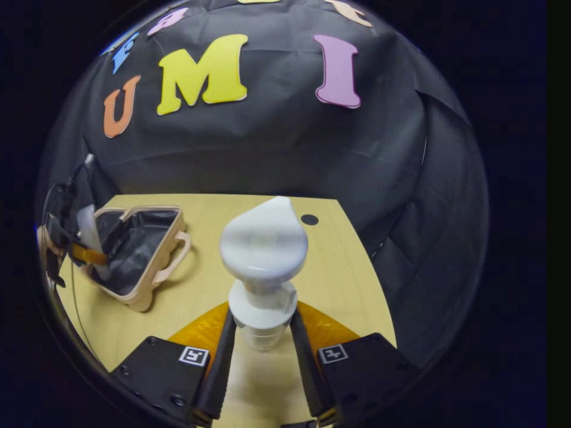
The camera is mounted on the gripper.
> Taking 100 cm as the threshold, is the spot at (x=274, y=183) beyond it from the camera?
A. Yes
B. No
B.
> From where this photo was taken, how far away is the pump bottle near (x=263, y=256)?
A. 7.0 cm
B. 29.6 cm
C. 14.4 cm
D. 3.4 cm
A.
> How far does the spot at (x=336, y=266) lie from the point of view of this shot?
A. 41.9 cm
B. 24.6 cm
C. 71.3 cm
A.
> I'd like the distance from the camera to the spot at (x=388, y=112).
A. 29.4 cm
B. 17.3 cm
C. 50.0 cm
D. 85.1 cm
C.
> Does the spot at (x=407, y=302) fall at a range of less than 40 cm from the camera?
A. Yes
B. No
B.
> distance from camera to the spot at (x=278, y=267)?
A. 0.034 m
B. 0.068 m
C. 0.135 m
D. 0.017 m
B.
